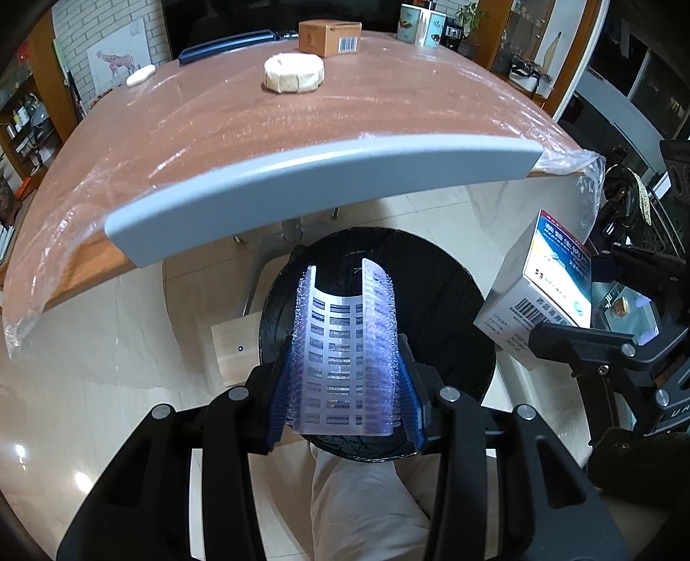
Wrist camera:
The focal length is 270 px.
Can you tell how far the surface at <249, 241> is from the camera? ~101.2 cm
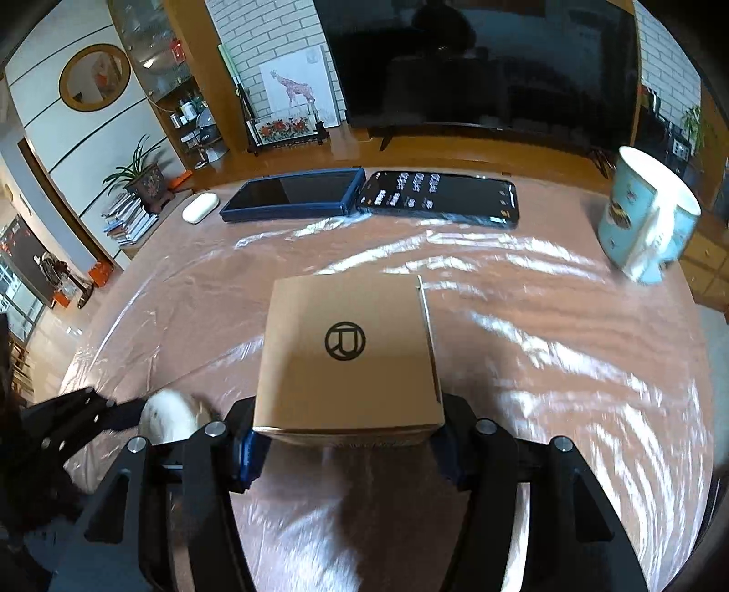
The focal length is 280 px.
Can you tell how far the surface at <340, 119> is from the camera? ~129.4 cm
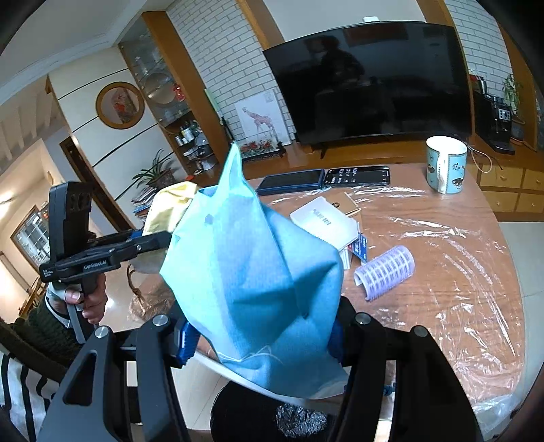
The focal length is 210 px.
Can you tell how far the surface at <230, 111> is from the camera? ~168.8 cm
